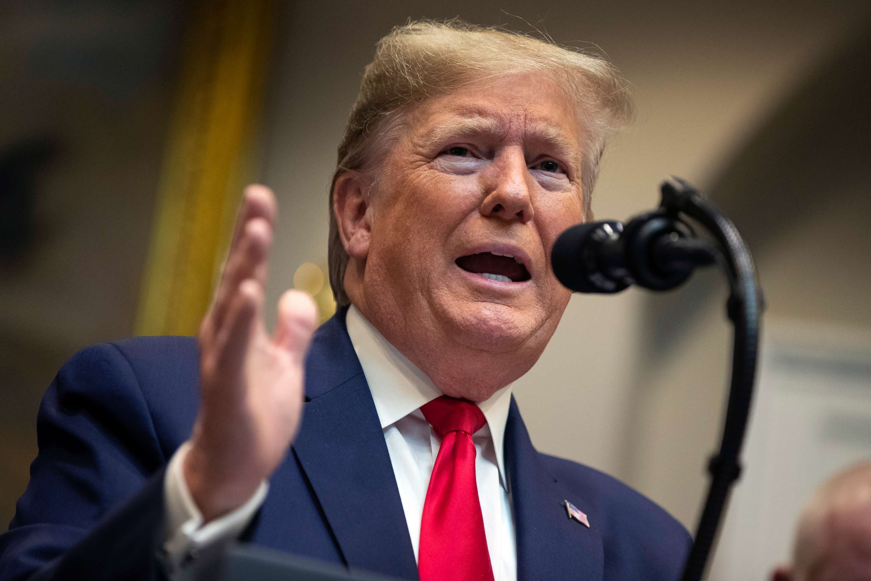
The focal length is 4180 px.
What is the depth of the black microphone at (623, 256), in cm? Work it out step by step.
Edge pixels: (554, 274), (711, 244)
Actual size across the view ≈ 9.3 cm
Size in the image = √((711 − 554)² + (274 − 244)²) = 160 px
Depth = focal length × actual size / size in the image = 4180 × 9.3 / 160 = 243.0 cm
